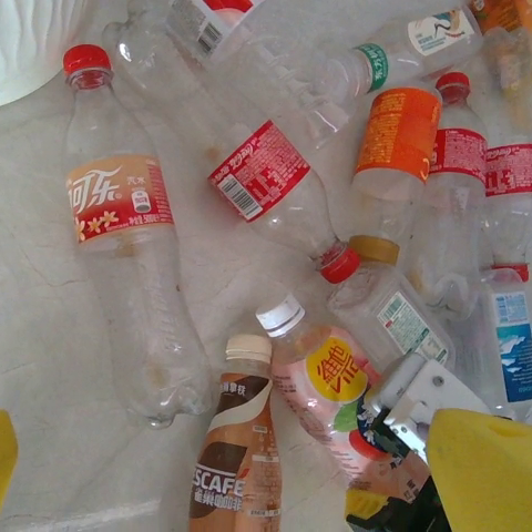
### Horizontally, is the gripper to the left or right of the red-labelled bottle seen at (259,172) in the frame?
Left.

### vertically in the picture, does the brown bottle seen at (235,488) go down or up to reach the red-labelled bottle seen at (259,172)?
Up.

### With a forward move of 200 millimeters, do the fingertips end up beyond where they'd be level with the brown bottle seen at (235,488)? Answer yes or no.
Yes.

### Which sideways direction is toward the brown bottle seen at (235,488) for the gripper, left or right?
Right.

